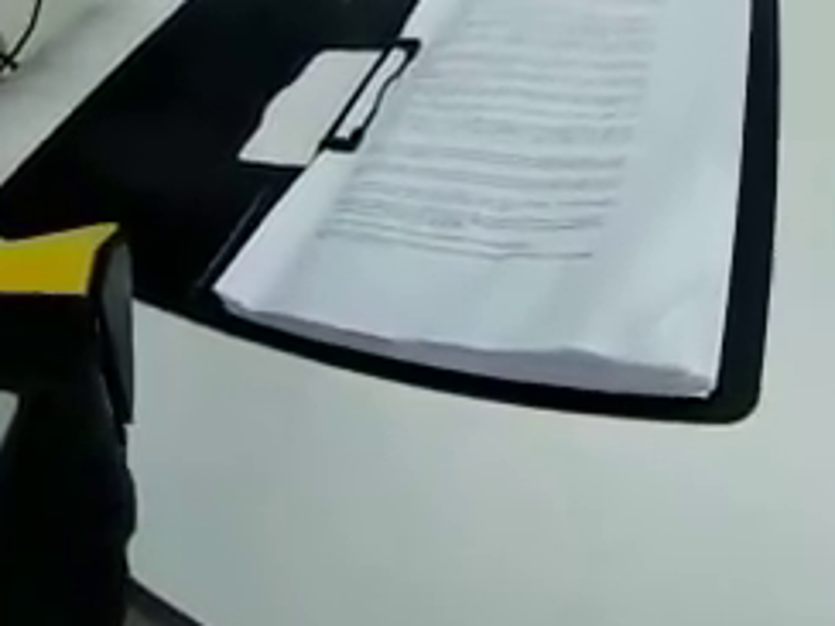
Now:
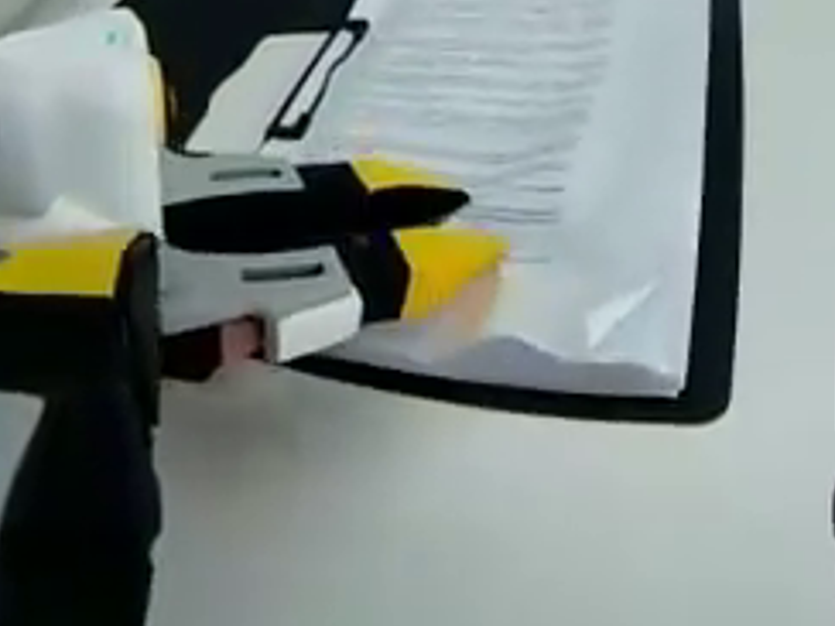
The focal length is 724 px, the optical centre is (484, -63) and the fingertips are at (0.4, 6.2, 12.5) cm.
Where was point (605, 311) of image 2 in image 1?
[642, 315]
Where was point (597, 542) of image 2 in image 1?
[627, 533]
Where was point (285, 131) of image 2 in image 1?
[339, 143]
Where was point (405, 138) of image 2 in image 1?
[454, 147]
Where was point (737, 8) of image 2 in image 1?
[776, 31]
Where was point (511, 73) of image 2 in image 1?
[557, 88]
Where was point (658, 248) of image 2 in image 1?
[695, 253]
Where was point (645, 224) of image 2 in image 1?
[682, 230]
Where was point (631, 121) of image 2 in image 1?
[672, 134]
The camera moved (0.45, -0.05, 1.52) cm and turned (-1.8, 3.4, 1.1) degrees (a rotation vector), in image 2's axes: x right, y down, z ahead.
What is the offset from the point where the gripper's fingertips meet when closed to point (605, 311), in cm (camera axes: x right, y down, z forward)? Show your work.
Match in image 1: (642, 315)
Lens distortion: too large to triangulate
Estimated depth: about 21.4 cm
Right of the camera: about 4.0 cm
Down from the camera: about 12.4 cm
Offset = (right, down, depth) - fingertips = (4.0, 12.4, 21.4) - (0.4, 6.2, 12.5) = (3.6, 6.2, 8.9) cm
If I closed now, would that point be between the fingertips? no
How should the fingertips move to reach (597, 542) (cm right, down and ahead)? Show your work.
Match in image 1: (627, 533)
Lens distortion: large, but it has little effect on this depth
Corrected for the turn = (627, 533) rotated by (1.8, -3.4, -1.1) degrees = (591, 488)
Shift in y = 488 - 542 = -54 px
Pixels from centre = 488 - (-63) = 551 px
Depth = (focal length * move down - pixels from centre * move ahead) / shift = (724 * (-0.05) - 551 * 1.52) / (-54) = (-36.2 - 837.52) / (-54) = -873.72 / (-54) = 16.2 cm
Right of the camera: about 3.5 cm
Down from the camera: about 18.6 cm
Offset = (right, down, depth) - fingertips = (3.5, 18.6, 16.2) - (0.4, 6.2, 12.5) = (3.1, 12.4, 3.7) cm
If I closed now, would that point be between the fingertips? no
